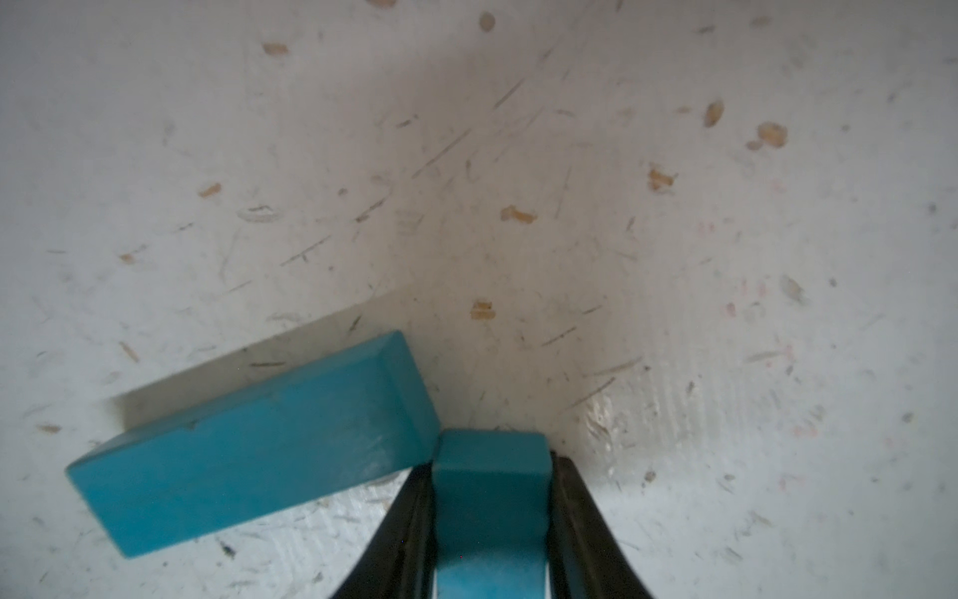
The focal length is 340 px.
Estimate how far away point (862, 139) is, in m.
0.075
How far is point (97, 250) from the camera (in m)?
0.082
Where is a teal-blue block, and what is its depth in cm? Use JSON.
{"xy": [337, 423], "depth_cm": 7.7}
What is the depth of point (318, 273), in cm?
8.2
